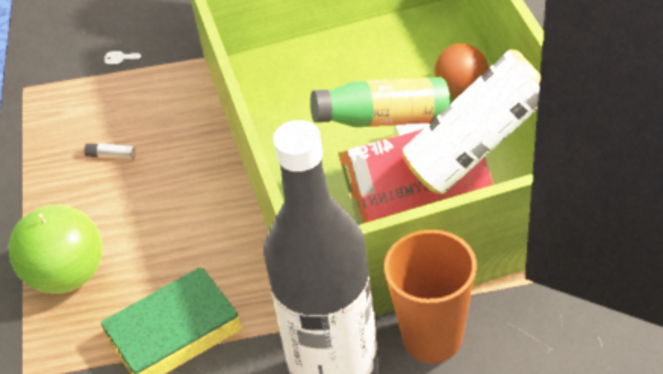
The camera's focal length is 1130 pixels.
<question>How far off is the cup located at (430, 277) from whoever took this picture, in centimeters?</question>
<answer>Roughly 97.6 cm.</answer>
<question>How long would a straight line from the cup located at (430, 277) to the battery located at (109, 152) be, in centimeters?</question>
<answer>Roughly 38.3 cm.</answer>
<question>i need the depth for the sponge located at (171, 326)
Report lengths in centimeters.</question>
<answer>Roughly 99.7 cm.</answer>
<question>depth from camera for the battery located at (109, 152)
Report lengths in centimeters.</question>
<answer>Roughly 116.9 cm.</answer>
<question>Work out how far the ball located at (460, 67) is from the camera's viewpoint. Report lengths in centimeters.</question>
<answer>Roughly 115.0 cm.</answer>
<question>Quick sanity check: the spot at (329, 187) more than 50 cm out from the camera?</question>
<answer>Yes.</answer>
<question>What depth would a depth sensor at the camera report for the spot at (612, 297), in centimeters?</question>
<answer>Roughly 84.0 cm.</answer>
